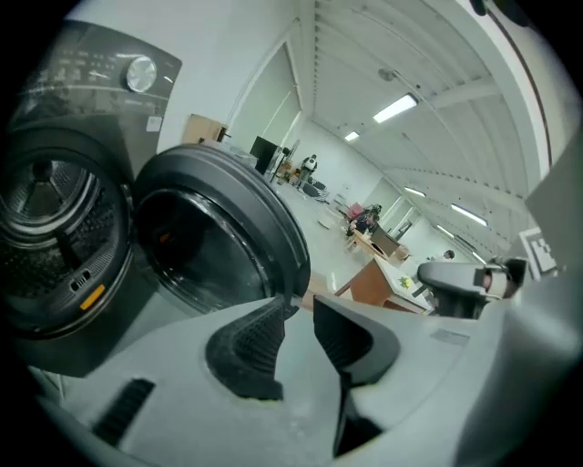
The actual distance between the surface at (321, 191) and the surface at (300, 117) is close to 3.03m.
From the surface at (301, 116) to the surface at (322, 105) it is 1.14m.
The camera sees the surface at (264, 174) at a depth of 2.28m.
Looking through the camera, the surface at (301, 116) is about 4.26m away.
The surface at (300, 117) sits 4.24m from the camera.
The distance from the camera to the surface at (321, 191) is 5.62m.
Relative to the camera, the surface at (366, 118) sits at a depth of 2.65m.
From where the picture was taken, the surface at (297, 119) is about 4.26m away.
